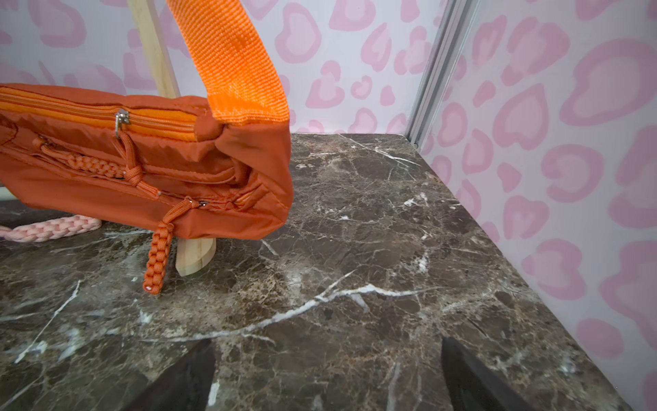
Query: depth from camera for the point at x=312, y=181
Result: 12.6 in
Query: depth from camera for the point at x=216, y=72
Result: 4.0 in
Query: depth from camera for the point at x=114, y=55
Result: 13.0 in
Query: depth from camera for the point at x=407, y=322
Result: 7.7 in
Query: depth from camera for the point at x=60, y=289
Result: 7.2 in
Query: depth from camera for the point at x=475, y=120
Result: 14.4 in
